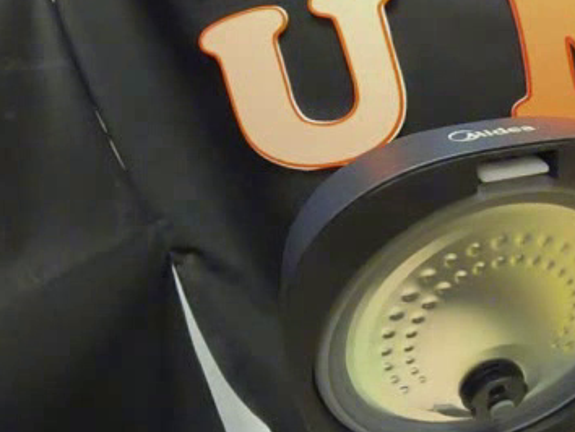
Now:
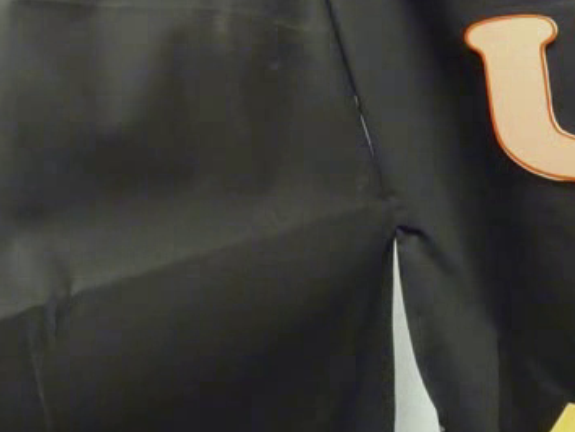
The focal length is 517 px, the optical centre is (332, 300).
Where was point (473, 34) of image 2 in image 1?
[207, 38]
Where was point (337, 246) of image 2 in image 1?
[104, 282]
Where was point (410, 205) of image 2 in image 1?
[178, 223]
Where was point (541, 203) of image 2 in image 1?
[300, 197]
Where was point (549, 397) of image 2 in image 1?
hidden
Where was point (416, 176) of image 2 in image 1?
[174, 193]
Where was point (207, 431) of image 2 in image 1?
out of view
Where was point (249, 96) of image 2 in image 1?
out of view
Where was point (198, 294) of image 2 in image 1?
out of view
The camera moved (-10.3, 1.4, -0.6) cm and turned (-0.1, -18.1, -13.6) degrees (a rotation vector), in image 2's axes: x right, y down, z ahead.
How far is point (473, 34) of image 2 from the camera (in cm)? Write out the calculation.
Same point in image 1: (207, 38)
Lens distortion: too large to triangulate
Depth by eye ≈ 79.1 cm
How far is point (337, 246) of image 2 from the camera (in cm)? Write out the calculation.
Same point in image 1: (104, 282)
Lens distortion: too large to triangulate
Depth by eye ≈ 88.2 cm
